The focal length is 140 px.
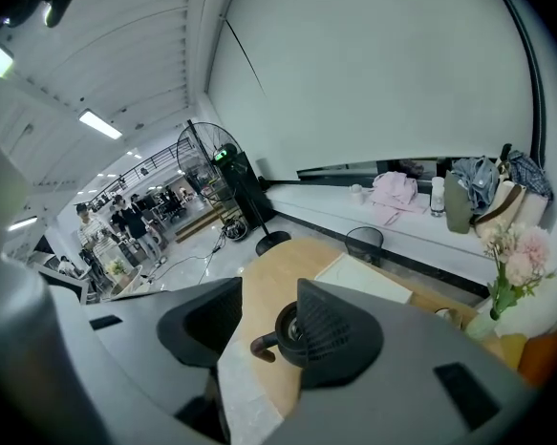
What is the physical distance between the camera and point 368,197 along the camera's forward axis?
80.1 cm

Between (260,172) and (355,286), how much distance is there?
81.95 inches

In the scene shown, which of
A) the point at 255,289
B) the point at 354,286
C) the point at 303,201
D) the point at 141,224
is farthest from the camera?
the point at 141,224

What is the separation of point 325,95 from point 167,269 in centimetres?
279.5

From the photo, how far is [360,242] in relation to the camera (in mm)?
814

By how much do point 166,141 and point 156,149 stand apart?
0.398 metres

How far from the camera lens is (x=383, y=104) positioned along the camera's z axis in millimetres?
490

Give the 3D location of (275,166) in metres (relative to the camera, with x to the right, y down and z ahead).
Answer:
(-0.032, -0.678, 1.677)

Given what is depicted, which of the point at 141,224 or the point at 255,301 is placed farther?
the point at 141,224

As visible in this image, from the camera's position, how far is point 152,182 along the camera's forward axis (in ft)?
11.130

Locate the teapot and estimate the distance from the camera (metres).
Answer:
(289, 332), 0.200 metres

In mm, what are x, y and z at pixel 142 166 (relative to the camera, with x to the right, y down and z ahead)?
(-4117, -1664, 3195)

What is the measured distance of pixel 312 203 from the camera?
120.7cm

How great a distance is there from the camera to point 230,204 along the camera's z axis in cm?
258.5

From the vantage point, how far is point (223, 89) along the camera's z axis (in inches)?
56.83

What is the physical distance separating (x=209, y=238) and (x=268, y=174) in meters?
1.416

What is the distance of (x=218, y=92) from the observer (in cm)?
157.2

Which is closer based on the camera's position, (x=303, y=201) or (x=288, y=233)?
(x=303, y=201)
